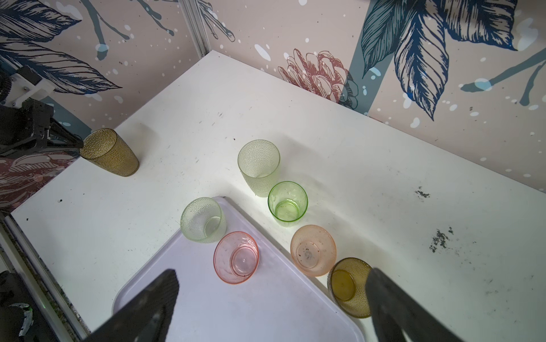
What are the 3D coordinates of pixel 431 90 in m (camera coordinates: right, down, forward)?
(0.351, -0.160, 0.423)

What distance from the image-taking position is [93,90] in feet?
1.771

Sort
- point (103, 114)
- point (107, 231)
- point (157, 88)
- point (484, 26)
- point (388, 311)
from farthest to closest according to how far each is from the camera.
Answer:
point (157, 88), point (103, 114), point (107, 231), point (484, 26), point (388, 311)

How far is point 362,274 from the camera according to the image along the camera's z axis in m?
0.320

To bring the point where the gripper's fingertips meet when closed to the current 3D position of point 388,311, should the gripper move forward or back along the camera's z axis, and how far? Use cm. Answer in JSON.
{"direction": "back", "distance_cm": 1.7}

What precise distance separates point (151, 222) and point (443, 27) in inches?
26.83

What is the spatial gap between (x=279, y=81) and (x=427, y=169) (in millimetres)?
459

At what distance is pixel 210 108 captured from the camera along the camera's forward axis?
22.80 inches

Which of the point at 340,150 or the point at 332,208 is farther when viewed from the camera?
the point at 340,150

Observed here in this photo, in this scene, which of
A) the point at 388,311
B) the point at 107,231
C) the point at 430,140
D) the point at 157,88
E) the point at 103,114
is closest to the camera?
the point at 388,311

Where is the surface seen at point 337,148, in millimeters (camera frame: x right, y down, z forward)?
(165, -45, 488)

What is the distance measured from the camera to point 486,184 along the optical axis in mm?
425

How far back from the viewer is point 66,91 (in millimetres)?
494

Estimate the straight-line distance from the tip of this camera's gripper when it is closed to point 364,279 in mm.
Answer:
302

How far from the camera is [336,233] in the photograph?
39.4 cm

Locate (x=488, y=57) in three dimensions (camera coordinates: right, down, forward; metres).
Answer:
(0.383, -0.184, 0.340)

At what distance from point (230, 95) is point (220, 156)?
0.702 ft

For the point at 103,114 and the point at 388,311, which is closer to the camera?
the point at 388,311

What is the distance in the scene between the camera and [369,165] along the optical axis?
1.517 ft

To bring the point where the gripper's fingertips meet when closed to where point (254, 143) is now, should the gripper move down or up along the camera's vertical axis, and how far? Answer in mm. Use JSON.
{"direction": "up", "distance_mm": 95}

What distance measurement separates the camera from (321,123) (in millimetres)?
530

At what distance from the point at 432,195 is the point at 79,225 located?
2.580ft

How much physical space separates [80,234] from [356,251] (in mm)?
588

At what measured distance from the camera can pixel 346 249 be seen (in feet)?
1.245

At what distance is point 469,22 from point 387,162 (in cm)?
26.5

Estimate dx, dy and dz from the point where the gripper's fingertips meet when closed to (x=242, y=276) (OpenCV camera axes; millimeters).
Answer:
(-56, 141, 269)

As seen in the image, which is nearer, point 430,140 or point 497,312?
point 497,312
